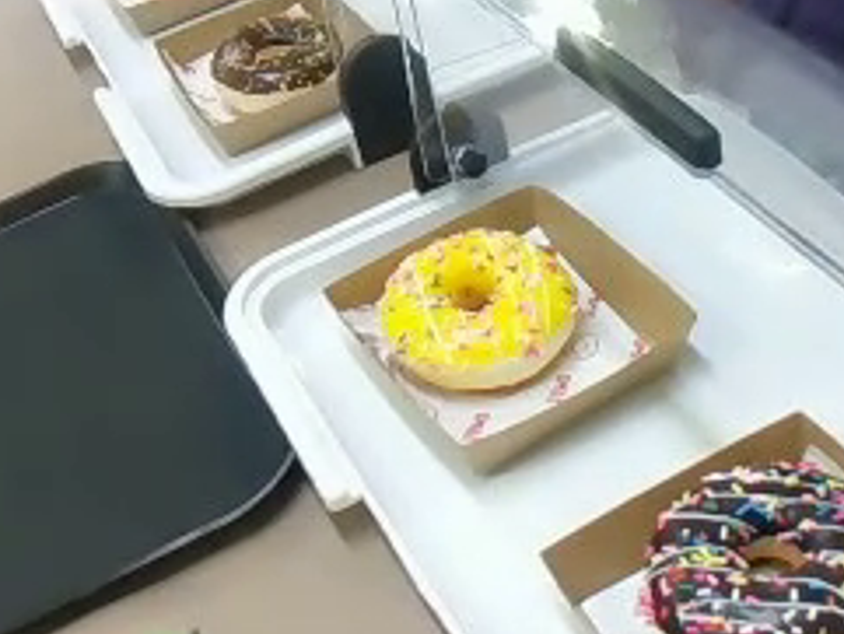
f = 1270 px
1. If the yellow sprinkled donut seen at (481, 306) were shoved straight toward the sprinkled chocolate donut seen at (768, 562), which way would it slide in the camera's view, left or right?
right
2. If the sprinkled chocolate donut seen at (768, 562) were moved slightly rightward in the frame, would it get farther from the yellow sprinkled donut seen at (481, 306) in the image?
yes
